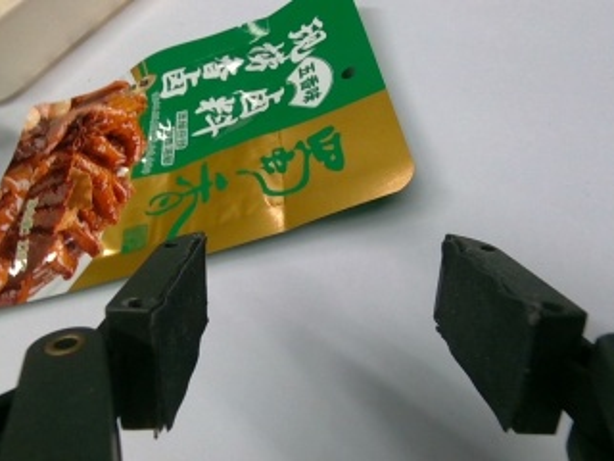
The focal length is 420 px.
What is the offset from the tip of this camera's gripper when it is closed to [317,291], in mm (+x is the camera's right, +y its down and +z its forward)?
(2, 16, 41)

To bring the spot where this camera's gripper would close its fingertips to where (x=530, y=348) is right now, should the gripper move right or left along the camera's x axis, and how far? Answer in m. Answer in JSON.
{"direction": "right", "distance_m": 0.034}

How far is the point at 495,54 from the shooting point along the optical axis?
0.205 metres

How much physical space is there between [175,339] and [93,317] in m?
0.122

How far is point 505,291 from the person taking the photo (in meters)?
0.075

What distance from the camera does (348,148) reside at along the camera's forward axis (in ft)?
0.591

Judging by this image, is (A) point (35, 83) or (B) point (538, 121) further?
(A) point (35, 83)

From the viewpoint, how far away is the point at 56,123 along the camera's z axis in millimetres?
260

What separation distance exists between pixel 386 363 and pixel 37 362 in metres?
0.103

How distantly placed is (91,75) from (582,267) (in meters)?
0.336

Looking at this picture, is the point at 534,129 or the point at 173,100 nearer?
the point at 534,129

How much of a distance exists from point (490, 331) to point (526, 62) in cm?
16.7

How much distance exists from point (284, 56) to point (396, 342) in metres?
0.168

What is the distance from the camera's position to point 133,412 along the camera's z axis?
69 millimetres

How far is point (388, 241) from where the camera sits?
160 mm

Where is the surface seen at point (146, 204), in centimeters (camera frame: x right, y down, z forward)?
(-7.8, -1.3, 19.9)

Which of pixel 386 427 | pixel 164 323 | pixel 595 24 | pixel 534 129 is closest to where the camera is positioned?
pixel 164 323

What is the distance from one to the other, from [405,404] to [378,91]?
0.134m

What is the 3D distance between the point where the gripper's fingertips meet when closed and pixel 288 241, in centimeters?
5.8

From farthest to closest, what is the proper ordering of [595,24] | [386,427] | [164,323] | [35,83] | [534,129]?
[35,83]
[595,24]
[534,129]
[386,427]
[164,323]

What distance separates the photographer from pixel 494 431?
0.118 m

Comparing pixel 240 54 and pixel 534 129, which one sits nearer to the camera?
pixel 534 129

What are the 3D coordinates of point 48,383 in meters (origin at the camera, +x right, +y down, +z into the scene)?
(-0.036, 0.021, 0.055)

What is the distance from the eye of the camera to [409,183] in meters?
0.175

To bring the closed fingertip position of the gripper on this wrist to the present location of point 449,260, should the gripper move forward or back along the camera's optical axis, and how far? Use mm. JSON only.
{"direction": "back", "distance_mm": 21}

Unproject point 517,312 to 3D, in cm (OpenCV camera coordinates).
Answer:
(3.5, 1.4, 7.1)

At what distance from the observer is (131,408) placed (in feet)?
0.226
